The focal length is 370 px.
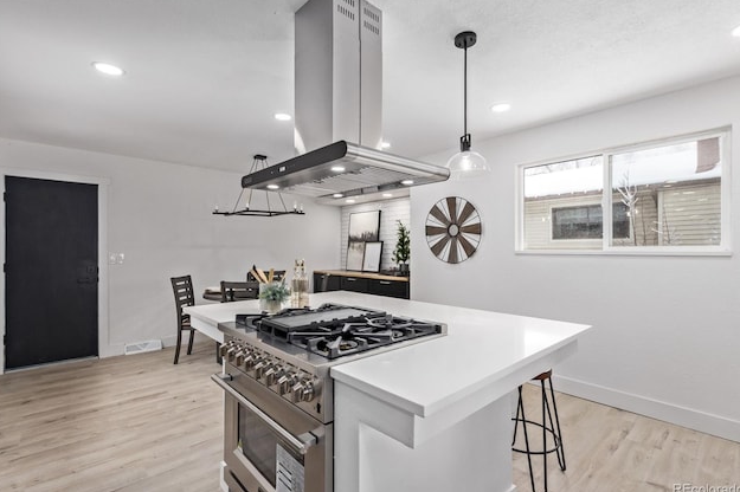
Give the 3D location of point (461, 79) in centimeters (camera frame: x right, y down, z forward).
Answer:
(61, -112, 250)

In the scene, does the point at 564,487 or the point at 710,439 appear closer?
the point at 564,487

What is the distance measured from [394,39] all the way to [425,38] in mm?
167

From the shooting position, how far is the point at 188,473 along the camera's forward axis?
7.07 ft

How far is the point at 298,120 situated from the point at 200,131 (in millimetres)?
2165

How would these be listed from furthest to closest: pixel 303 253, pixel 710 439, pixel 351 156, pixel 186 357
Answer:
pixel 303 253 > pixel 186 357 > pixel 710 439 > pixel 351 156

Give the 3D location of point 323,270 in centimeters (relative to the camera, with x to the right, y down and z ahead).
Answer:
(-83, 44, 666)

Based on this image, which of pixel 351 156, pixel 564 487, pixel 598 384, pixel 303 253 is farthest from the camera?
pixel 303 253

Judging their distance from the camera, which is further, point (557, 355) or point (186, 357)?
point (186, 357)

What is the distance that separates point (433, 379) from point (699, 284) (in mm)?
2661

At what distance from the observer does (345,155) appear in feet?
4.56

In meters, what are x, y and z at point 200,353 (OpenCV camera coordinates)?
(-2.11, 1.33, 4.60)

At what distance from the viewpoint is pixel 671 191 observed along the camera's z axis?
2.82m

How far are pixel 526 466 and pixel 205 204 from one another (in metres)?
4.81

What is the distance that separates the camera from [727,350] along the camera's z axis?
8.30ft

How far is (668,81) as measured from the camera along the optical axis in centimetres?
253

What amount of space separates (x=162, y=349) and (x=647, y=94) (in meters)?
5.70

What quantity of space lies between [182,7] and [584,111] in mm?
2990

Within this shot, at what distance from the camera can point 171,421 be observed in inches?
109

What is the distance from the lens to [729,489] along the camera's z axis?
200 centimetres

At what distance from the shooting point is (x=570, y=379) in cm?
328

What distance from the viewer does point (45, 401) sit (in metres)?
3.17

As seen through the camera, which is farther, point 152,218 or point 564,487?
point 152,218
